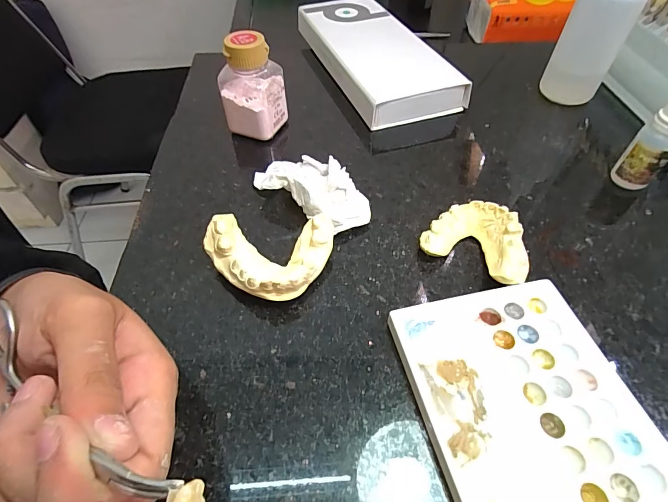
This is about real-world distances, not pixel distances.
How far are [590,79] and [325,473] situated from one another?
14.67 inches

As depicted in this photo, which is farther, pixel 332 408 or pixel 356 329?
pixel 356 329

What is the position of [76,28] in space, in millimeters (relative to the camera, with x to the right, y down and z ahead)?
(-833, -718, 1227)

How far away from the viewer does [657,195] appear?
338 millimetres

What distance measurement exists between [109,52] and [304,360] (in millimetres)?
1490

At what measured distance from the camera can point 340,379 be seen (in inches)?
7.44

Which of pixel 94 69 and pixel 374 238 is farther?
pixel 94 69

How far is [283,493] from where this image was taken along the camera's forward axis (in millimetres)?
158

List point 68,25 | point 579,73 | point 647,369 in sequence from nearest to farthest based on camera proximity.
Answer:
point 647,369, point 579,73, point 68,25

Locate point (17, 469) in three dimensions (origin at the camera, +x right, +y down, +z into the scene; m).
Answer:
(-0.088, 0.061, 0.106)

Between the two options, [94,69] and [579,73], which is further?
[94,69]

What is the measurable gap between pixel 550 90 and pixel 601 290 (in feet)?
0.705

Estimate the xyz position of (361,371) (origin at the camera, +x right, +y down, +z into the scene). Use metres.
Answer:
(0.014, 0.061, 0.192)

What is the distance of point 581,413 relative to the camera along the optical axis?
0.551ft

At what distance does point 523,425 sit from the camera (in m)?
0.165

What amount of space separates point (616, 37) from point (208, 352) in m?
0.383

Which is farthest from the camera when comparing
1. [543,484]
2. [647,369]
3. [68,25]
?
[68,25]

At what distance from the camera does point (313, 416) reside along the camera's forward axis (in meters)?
0.178

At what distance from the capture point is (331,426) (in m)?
0.175

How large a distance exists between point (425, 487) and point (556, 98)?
1.133 feet

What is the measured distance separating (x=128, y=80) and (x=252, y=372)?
1.193 meters

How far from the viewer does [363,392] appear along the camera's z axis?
0.185 m

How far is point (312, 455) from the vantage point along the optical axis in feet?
0.551
